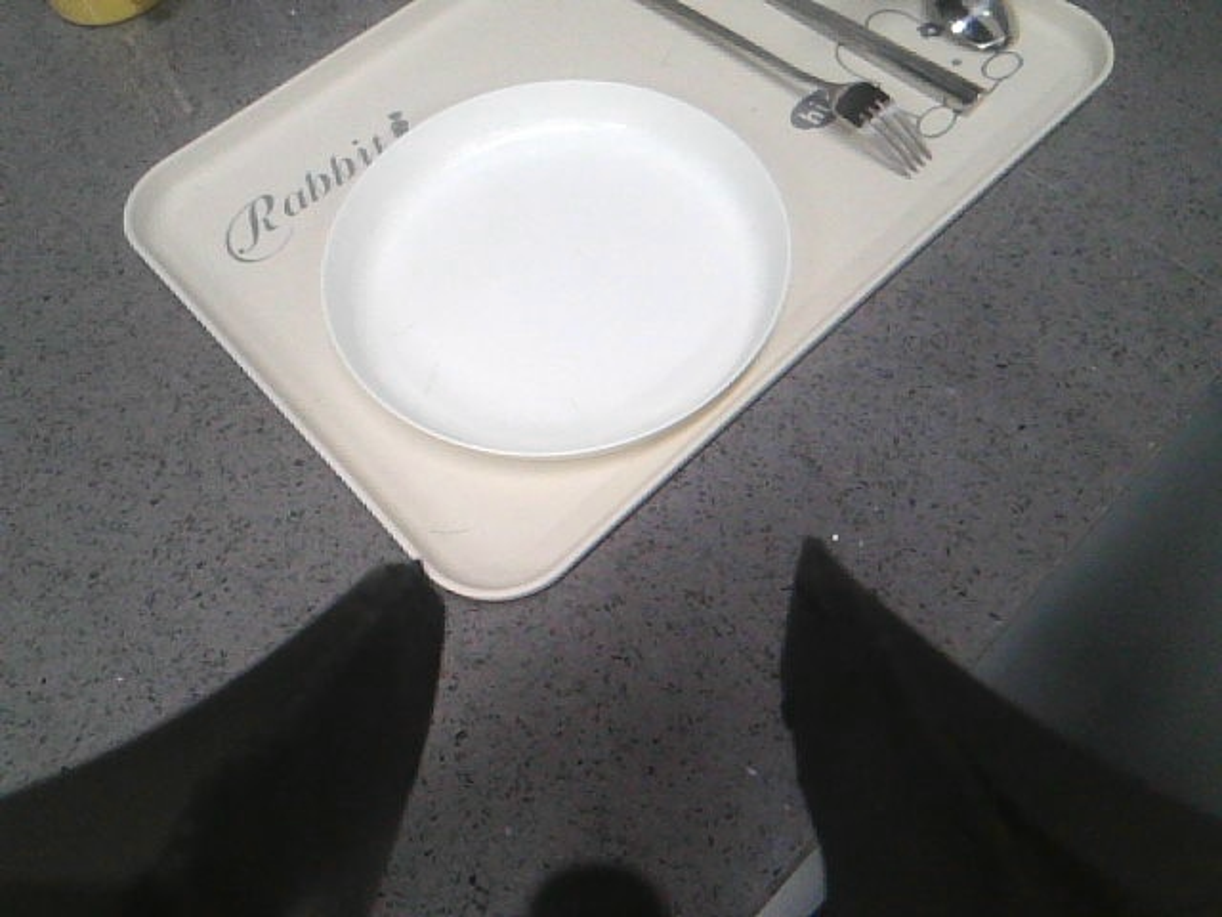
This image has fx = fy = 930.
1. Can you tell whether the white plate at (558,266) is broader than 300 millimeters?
no
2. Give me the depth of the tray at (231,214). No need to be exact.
Estimated at 41 centimeters.
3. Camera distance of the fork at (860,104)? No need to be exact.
That's 40 centimeters.
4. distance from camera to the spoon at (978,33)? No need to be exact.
It's roughly 44 centimeters from the lens.
